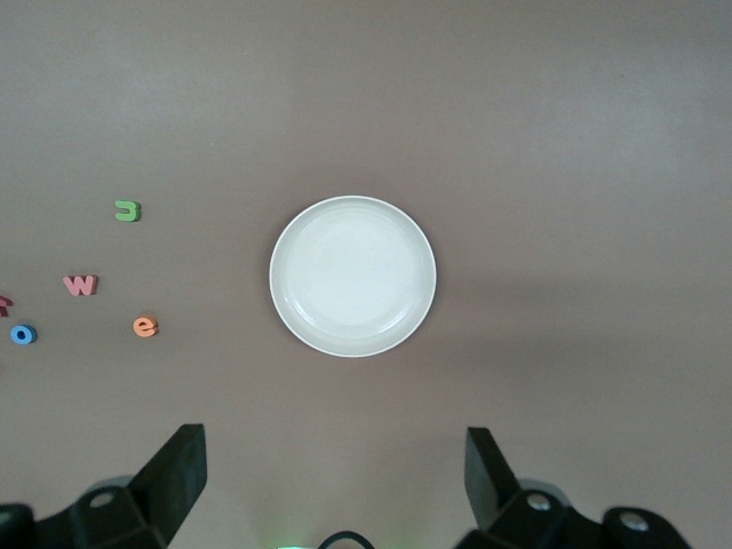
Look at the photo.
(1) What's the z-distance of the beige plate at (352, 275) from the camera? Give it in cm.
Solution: 54.7 cm.
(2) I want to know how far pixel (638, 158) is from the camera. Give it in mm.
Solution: 530 mm.
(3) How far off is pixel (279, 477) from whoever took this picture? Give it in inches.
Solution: 24.2 in.
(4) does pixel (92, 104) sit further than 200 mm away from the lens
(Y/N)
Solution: Y.
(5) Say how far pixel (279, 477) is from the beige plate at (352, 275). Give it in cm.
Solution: 30.8 cm.
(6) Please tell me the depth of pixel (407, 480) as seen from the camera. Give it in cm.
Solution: 62.1 cm.
